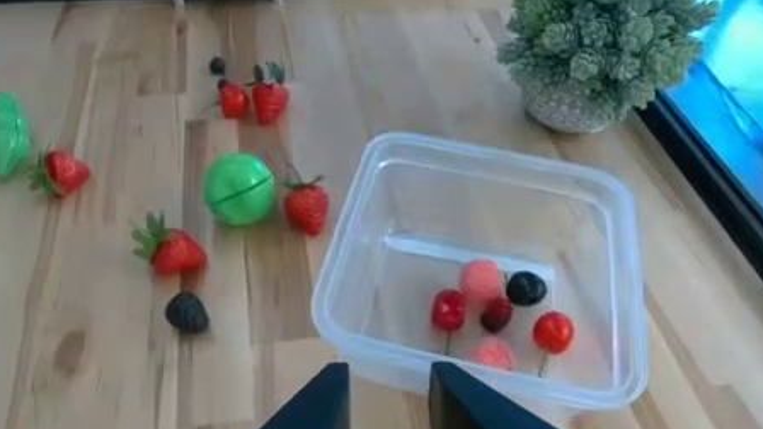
- I'd like to know the width of the pink ball at column 479, row 278. Report lengths in centimeters.
- Approximately 2.7 centimetres.
- Estimate the distance between the camera and the dark berry at column 184, row 312. Report lengths in centimeters.
- Approximately 33.8 centimetres.
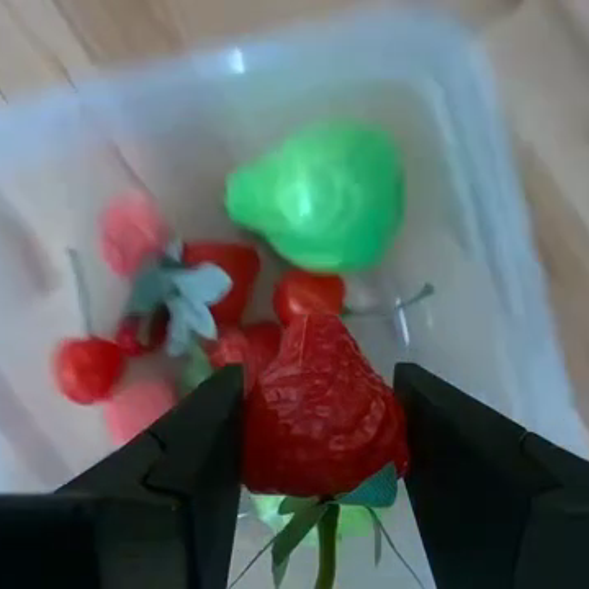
- I'd like to know the width of the red strawberry at column 326, row 434. Report lengths in centimeters.
- Approximately 2.7 centimetres.
- Estimate the distance between the camera and the red strawberry at column 326, row 434. Report lengths in centimeters.
- Approximately 8.6 centimetres.
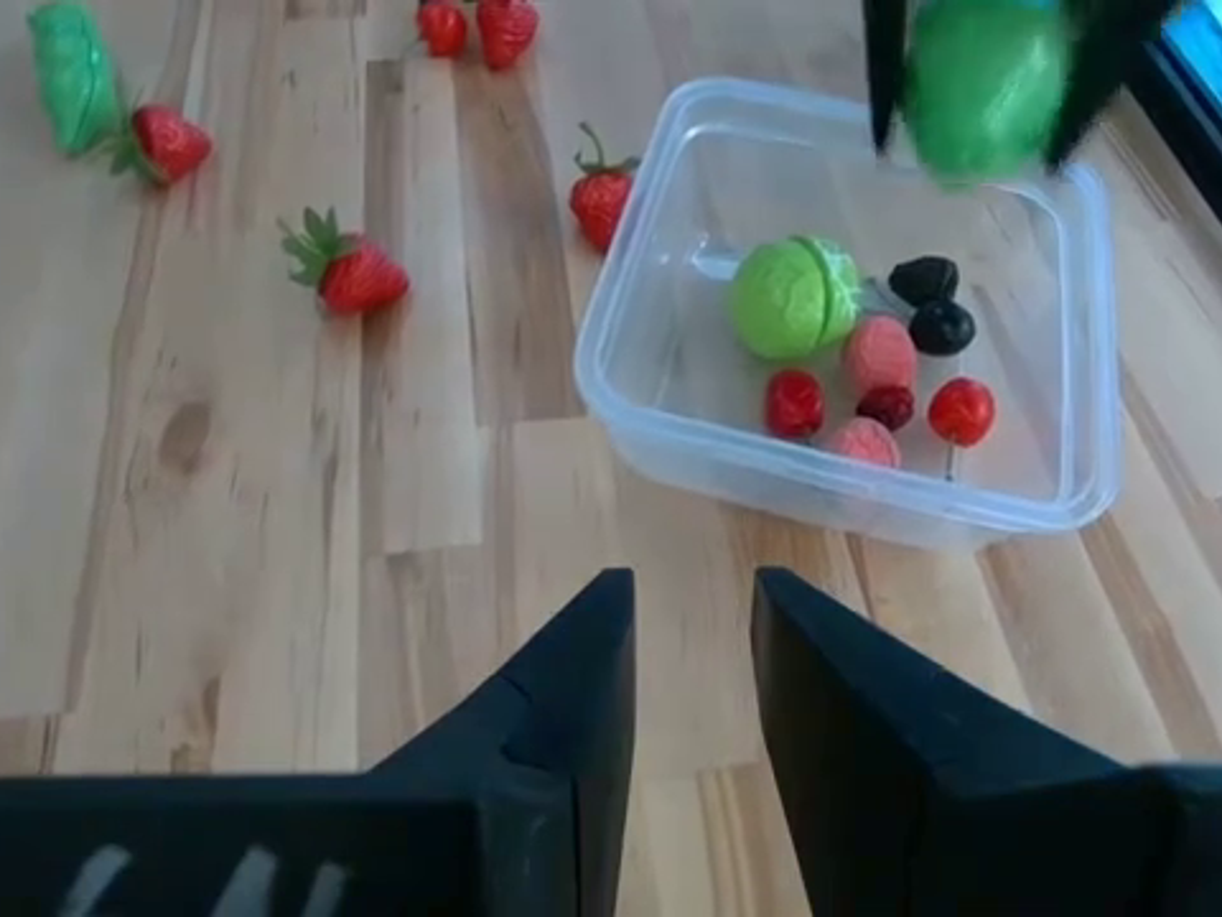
- I'd like to know the width of the small red round berry at column 963, row 403. Report lengths in centimeters.
- Approximately 2.3 centimetres.
- Estimate the distance between the camera and the red strawberry at column 444, row 42. Report lengths in centimeters.
- Approximately 41.7 centimetres.
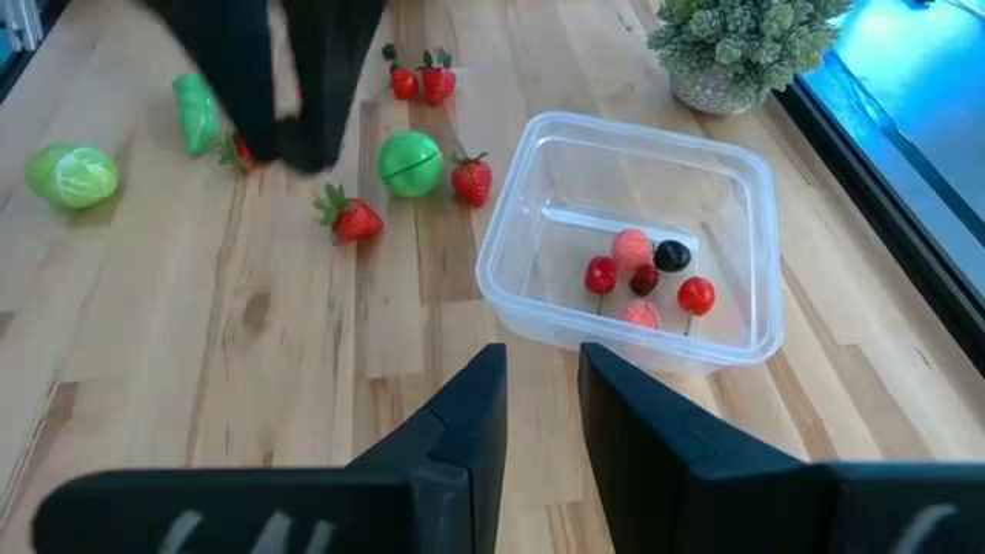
- Estimate the distance between the camera and the dark cherry at column 671, row 256. Report lengths in centimeters.
- Approximately 35.3 centimetres.
